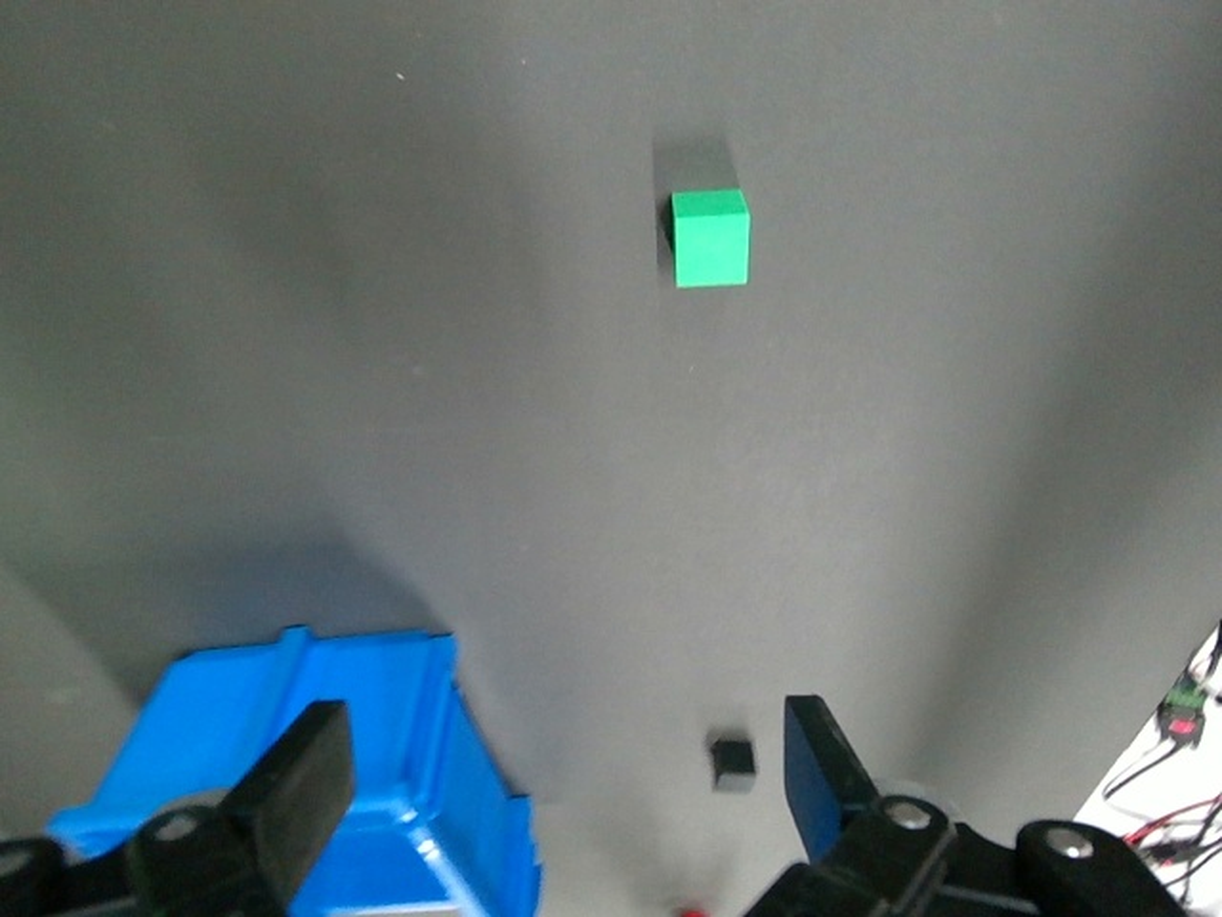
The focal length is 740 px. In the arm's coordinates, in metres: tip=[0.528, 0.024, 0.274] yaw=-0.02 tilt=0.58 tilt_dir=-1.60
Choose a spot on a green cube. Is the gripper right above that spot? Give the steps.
Green cube: at (711, 218)
Spot straight below the gripper: (597, 247)
Error right in the picture ≈ 0.056 m
Error up in the picture ≈ 0.025 m
Picture right, in the arm's axes = (cos(yaw), sin(yaw)) = (cos(-0.02), sin(-0.02)) = (1.000, -0.020)
Picture up, in the arm's axes = (-sin(yaw), cos(yaw)) = (0.020, 1.000)
Move = error right · picture right + error up · picture up = 0.056 · (1.000, -0.020) + 0.025 · (0.020, 1.000) = (0.057, 0.024) m
New position = tip + move = (0.528, 0.024) + (0.057, 0.024) = (0.585, 0.048) m
Length of the move = √(0.057² + 0.024²) = 0.062 m
Lined up (within 0.02 m)? 0.062 ≥ 0.02, so no
